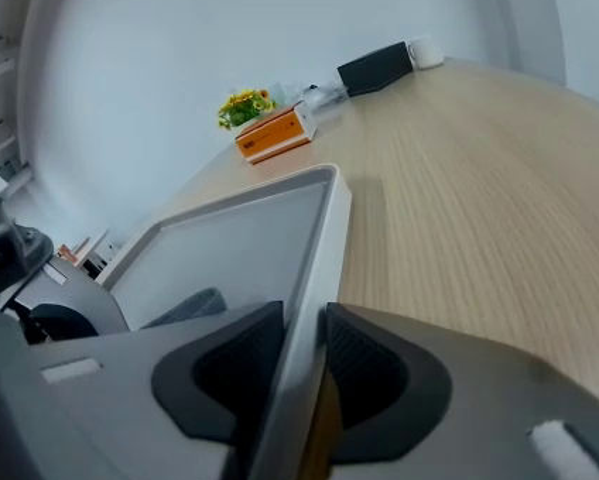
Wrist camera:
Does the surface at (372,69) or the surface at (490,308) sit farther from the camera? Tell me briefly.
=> the surface at (372,69)
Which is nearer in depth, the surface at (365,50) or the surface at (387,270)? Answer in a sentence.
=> The surface at (387,270) is closer.
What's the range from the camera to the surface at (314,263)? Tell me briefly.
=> 0.122 meters.
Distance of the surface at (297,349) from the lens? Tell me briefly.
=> 0.104 meters, roughly.
